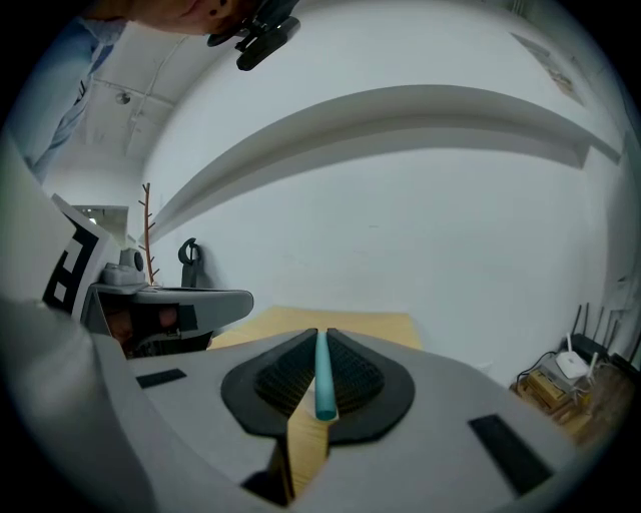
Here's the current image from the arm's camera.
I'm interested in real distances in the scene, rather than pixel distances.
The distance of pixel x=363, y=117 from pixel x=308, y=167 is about 0.301 m.
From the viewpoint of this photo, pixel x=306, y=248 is 0.617 m away.
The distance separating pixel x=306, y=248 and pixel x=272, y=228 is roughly 0.198 m.
